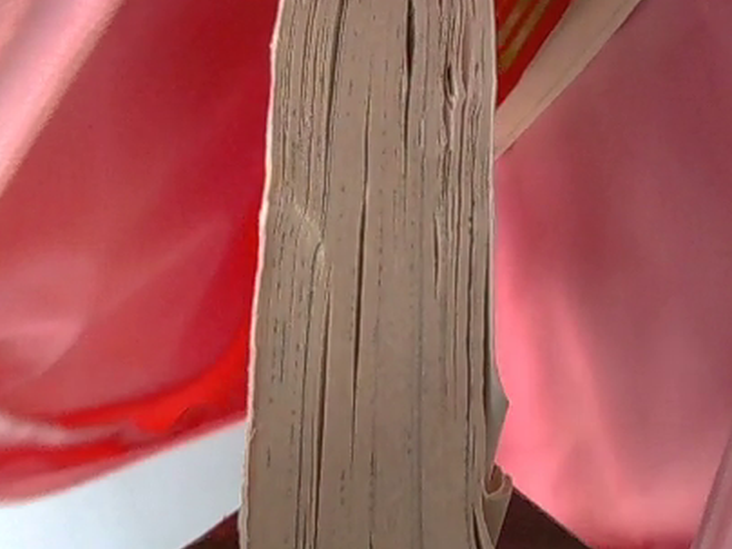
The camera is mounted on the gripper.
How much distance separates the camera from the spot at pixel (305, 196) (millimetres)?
That's 78 mm.
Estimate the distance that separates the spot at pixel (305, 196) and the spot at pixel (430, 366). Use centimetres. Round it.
roughly 2 cm
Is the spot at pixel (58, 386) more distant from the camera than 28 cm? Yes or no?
no
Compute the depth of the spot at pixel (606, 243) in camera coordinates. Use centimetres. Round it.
It's roughly 20 cm from the lens.
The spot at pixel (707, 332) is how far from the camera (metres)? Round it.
About 0.18 m.
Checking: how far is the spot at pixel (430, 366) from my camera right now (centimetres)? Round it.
8 cm.
